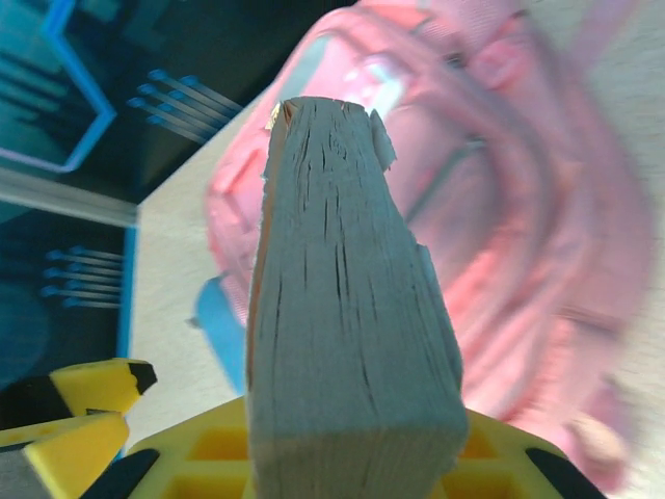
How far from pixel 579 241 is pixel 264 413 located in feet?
0.81

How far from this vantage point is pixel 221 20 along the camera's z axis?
0.52 meters

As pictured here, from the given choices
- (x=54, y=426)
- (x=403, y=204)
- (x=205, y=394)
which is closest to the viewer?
(x=54, y=426)

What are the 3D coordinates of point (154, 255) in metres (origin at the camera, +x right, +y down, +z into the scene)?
(-0.345, 0.003, 0.777)

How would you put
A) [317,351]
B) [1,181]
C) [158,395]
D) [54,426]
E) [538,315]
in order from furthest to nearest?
[1,181] → [158,395] → [538,315] → [54,426] → [317,351]

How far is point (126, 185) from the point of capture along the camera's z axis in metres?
0.85

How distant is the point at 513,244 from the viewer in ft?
0.79

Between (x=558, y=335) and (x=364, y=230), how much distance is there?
20.7cm

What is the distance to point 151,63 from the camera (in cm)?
57.5

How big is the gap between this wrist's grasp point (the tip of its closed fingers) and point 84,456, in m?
0.15

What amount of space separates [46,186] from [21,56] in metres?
0.33

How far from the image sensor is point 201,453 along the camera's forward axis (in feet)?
0.21

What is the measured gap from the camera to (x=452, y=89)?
30.1cm

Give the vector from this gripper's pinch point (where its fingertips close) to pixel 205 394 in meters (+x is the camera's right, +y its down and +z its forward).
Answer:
(-0.181, 0.162, 0.472)

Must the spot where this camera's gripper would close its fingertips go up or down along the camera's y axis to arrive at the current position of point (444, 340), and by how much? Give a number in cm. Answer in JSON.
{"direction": "up", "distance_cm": 2.3}

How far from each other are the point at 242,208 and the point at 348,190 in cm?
40.1

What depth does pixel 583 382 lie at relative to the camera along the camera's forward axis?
23.6 centimetres

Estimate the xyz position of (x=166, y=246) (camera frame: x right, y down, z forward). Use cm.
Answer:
(-30.8, -1.2, 74.7)

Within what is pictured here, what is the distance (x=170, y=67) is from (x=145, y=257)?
14.97 inches

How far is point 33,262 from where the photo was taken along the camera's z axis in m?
0.78

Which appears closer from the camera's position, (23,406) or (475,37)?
(23,406)

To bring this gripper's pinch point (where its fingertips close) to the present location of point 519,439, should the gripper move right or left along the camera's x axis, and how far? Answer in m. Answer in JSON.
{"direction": "right", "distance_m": 0.028}

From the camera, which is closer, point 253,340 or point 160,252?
point 253,340

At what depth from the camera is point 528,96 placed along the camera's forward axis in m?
0.27

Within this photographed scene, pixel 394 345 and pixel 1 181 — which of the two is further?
pixel 1 181

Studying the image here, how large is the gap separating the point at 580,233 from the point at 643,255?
48 millimetres

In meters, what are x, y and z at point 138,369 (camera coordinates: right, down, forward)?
(-0.134, 0.079, 0.277)
